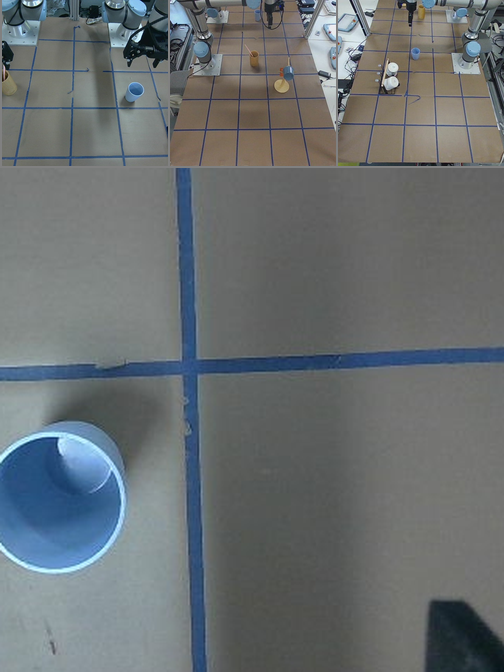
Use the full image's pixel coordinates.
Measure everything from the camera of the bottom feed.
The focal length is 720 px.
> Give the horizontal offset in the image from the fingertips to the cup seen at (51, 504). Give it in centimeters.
It's 7.6 cm to the left.
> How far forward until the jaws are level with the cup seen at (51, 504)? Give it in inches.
11.9 in along the approach axis.
